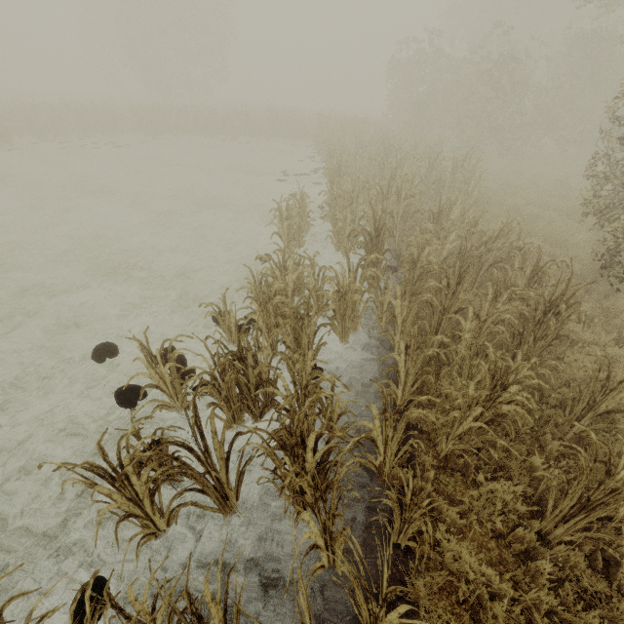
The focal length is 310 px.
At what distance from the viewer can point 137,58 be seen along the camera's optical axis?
30.4m

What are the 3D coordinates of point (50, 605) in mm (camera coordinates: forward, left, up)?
(3137, 2632, -2955)

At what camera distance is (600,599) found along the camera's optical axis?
3020 millimetres

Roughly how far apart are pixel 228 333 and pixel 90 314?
3.81 m

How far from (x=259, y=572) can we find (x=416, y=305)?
400cm

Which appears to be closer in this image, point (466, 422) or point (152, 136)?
point (466, 422)

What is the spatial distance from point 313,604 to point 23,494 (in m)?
3.93

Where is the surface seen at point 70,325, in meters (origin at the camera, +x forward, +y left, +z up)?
(6.78, 5.24, -0.29)

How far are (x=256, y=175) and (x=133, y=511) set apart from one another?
631 inches

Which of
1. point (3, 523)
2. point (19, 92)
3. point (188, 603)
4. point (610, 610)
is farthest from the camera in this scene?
point (19, 92)

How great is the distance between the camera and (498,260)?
21.2ft

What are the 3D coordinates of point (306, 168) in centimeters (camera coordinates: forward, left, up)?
(1759, 30, 811)

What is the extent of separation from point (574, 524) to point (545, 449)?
129cm

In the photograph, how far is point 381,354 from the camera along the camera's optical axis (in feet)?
18.6

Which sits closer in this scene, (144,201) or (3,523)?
(3,523)

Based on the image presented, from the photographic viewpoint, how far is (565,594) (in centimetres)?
280

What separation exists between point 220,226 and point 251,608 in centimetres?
1040

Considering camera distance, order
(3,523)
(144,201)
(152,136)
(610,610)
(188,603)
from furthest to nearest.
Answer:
(152,136), (144,201), (3,523), (610,610), (188,603)

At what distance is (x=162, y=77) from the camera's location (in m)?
33.4

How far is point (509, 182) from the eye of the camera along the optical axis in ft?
44.5

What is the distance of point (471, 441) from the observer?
153 inches

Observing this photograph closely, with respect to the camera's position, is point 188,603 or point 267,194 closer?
point 188,603

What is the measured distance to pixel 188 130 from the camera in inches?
907
